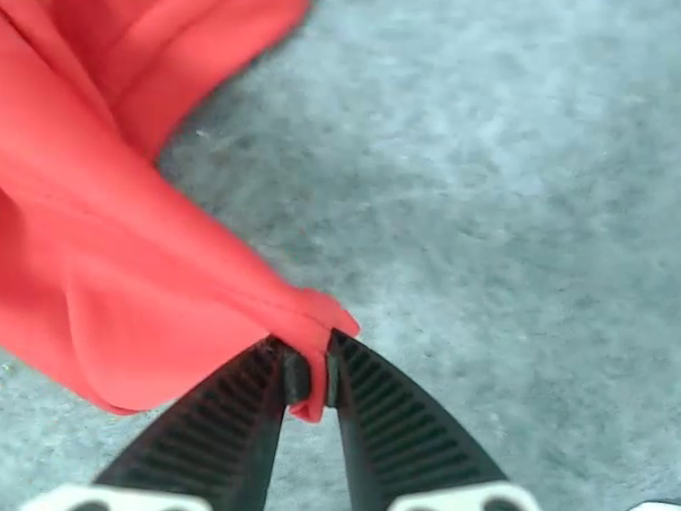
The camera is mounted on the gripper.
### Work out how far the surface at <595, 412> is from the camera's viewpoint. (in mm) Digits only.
207

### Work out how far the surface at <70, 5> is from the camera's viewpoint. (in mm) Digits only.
135

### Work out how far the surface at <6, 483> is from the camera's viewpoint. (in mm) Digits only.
216

